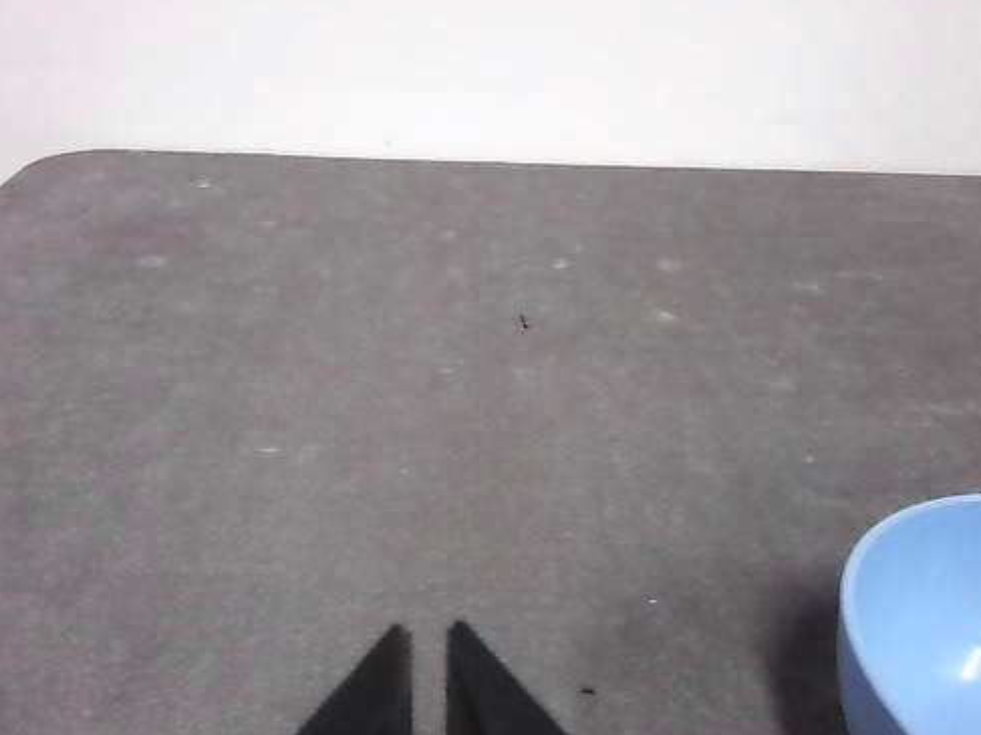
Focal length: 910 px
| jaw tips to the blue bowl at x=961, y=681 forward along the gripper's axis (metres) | 0.121 |
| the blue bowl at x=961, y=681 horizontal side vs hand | right |
